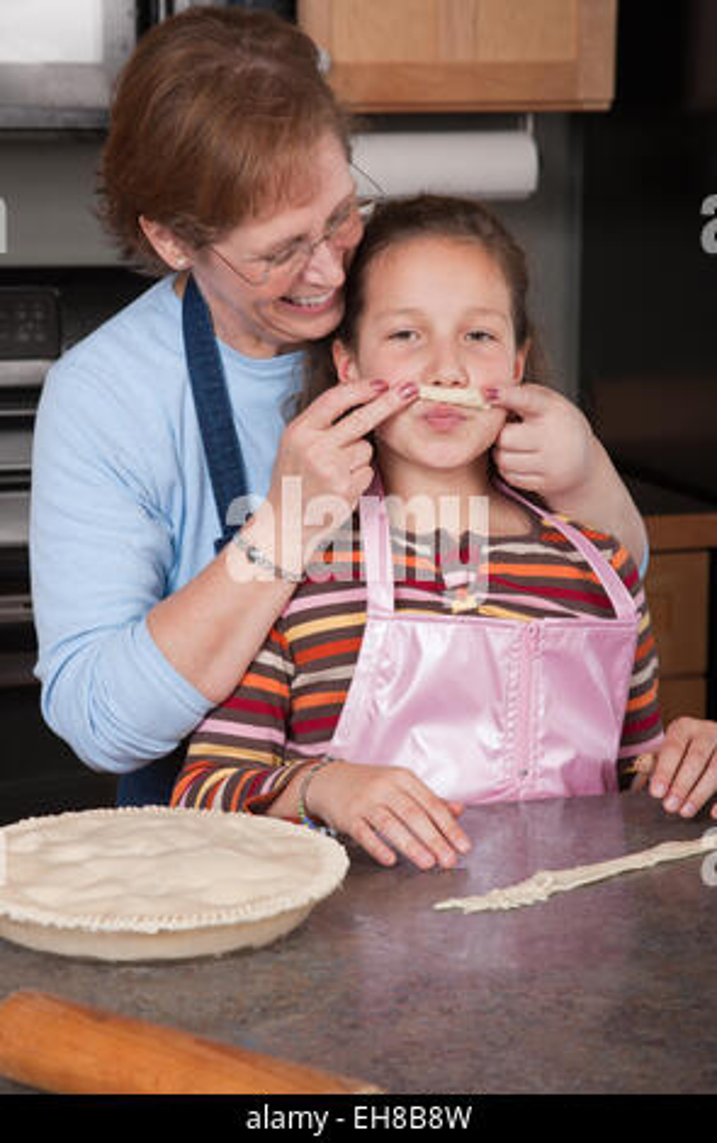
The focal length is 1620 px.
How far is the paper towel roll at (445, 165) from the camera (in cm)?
255.9
